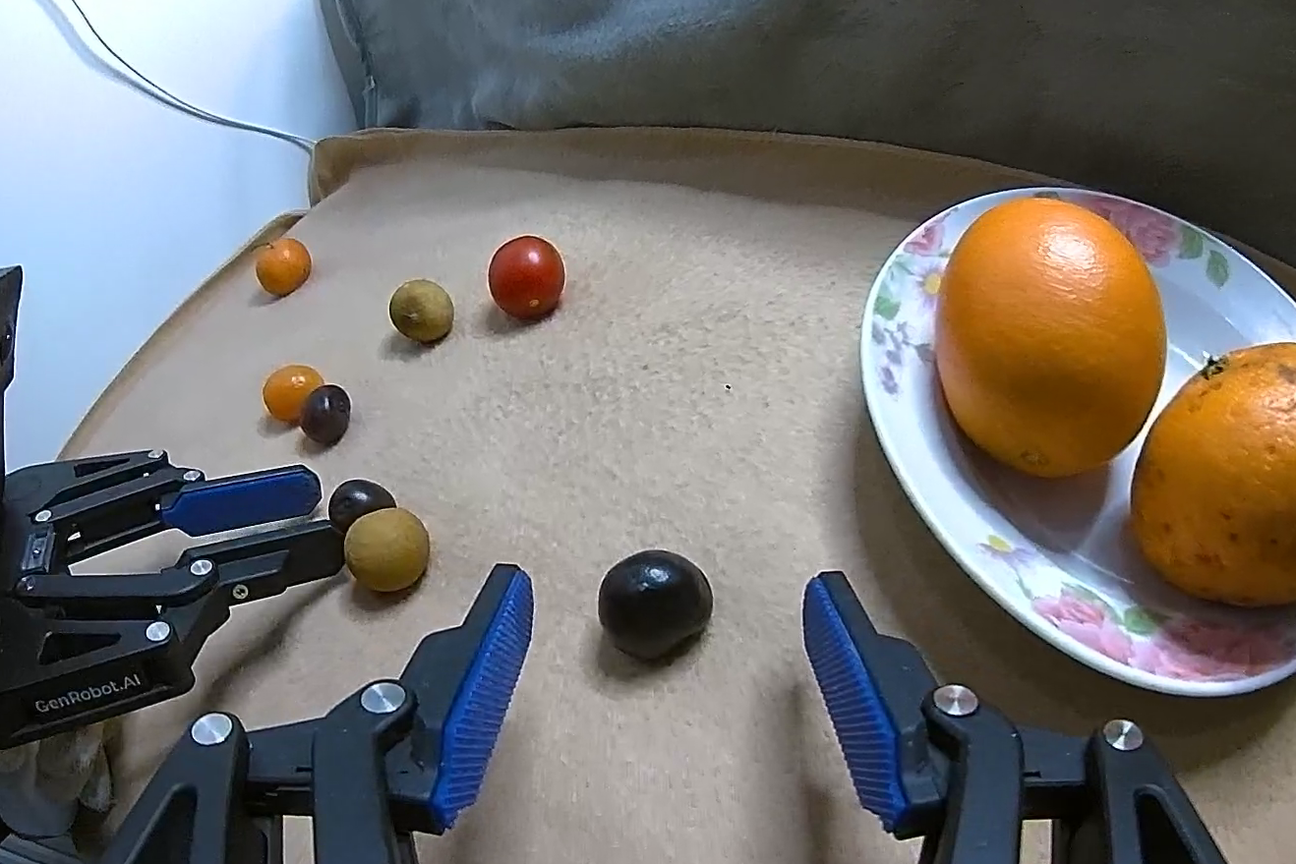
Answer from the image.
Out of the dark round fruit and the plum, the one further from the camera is the plum.
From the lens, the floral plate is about 15.5 centimetres away.
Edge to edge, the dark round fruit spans 2.6 centimetres.
